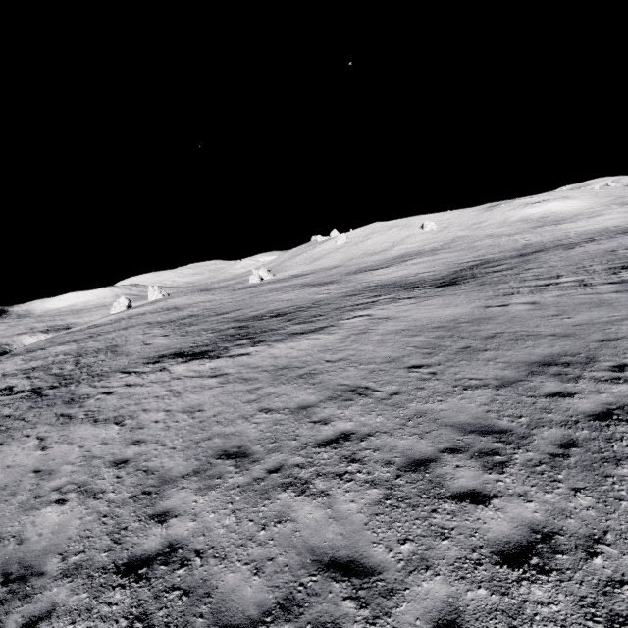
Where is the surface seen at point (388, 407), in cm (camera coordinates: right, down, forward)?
(202, 255, 855)

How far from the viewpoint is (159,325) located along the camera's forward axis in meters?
38.4

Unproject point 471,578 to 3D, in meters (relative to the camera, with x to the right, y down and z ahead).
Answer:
(2.02, 3.39, 4.02)

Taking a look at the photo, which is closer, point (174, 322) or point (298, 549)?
point (298, 549)

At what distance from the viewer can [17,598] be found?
510 centimetres

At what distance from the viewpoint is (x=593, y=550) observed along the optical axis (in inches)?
159

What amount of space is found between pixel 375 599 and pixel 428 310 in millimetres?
15821

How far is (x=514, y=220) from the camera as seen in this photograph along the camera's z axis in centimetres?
6494

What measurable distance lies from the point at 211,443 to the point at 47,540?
358 cm

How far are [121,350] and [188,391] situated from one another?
1699cm

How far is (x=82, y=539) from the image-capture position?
6082 mm

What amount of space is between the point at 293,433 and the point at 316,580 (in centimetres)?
396

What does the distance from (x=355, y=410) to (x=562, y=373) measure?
5.63 meters

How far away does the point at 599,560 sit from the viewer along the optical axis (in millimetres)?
3918

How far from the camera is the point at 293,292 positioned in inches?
1671

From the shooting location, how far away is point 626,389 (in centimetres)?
719

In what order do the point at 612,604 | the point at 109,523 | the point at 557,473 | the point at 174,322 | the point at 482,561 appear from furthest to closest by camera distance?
the point at 174,322, the point at 109,523, the point at 557,473, the point at 482,561, the point at 612,604

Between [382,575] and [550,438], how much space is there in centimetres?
432

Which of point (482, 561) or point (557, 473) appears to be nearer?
point (482, 561)

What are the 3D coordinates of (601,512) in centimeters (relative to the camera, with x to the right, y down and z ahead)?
(413, 285, 450)

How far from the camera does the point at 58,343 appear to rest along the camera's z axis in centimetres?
3881

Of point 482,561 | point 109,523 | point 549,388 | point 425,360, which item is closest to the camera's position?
point 482,561
